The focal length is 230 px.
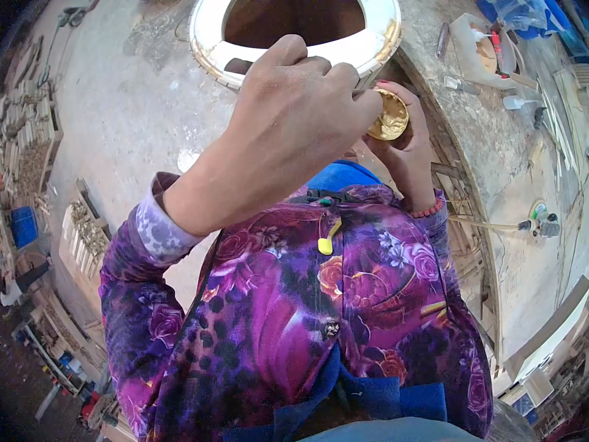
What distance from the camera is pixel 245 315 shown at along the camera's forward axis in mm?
162

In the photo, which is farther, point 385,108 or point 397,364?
point 385,108

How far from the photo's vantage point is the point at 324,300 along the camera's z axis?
0.553 feet

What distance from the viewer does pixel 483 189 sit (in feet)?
1.272

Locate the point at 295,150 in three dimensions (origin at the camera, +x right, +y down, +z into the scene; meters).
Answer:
(0.000, -0.039, 0.124)

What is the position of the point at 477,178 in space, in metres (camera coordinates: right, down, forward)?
(0.410, -0.100, 0.382)

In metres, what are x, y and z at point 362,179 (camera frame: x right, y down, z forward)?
(0.107, -0.066, 0.344)

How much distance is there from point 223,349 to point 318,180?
24.9 centimetres

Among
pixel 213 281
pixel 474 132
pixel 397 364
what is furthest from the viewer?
pixel 474 132

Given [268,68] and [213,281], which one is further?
[213,281]

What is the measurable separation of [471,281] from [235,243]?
1.852 meters

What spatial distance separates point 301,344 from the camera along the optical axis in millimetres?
148

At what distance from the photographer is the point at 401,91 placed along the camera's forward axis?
188 millimetres

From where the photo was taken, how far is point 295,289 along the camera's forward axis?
0.173 m

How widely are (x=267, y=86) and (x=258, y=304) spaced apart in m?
0.150

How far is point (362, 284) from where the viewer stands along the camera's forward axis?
0.173m

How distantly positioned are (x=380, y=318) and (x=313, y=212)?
0.398 ft

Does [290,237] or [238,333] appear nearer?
[238,333]

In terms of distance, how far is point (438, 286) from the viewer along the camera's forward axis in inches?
6.93

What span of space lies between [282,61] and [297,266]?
5.94 inches

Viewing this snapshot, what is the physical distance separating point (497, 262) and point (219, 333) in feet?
2.238

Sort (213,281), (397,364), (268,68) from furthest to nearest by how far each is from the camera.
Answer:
(213,281), (397,364), (268,68)

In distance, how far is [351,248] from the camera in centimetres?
19.4
